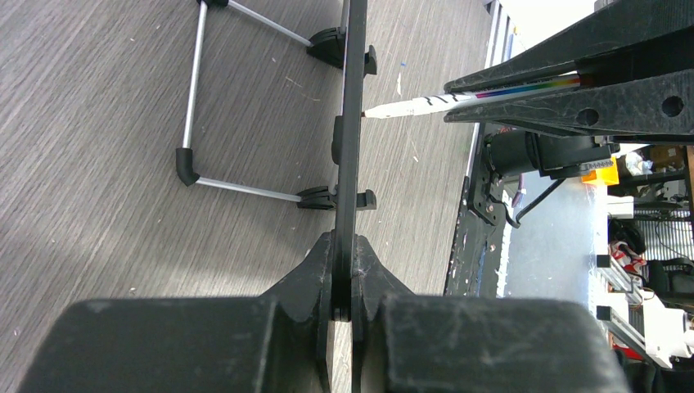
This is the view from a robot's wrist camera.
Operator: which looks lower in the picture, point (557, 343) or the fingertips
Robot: Point (557, 343)
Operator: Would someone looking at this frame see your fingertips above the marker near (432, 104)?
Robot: No
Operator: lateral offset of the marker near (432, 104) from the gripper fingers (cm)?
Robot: Right 5.3 centimeters
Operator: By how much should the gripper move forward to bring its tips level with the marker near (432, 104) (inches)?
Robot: 3.6 inches
